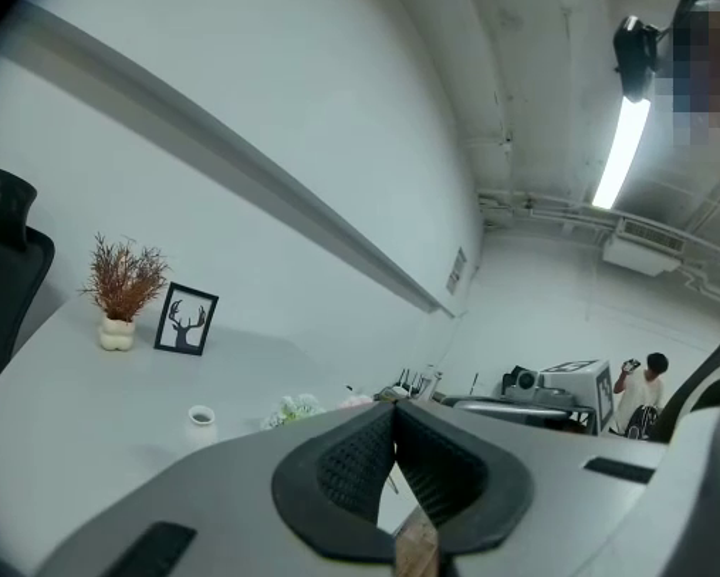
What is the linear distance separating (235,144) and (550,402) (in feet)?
3.66

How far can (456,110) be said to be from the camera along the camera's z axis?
61.33 inches

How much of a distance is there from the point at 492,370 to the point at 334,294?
92.37 inches

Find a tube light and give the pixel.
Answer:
(622, 148)

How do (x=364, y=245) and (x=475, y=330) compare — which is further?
(x=475, y=330)

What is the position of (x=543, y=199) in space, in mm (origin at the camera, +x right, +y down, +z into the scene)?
(2117, -1106, 1896)

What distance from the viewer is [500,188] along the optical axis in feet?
7.15

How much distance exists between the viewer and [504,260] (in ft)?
8.96

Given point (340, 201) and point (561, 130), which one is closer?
point (340, 201)

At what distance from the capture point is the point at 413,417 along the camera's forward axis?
84 mm

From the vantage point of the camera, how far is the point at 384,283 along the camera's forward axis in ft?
5.71

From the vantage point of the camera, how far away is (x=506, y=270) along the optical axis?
267.7cm

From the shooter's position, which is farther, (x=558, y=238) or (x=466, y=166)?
(x=558, y=238)

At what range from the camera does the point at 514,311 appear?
2431 millimetres

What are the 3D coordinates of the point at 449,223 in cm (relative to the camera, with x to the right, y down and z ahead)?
(89.0, -67.1, 201.0)

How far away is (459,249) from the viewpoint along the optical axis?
7.753 feet

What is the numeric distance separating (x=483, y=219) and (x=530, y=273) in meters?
1.08

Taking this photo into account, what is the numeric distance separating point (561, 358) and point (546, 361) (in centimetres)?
21.1
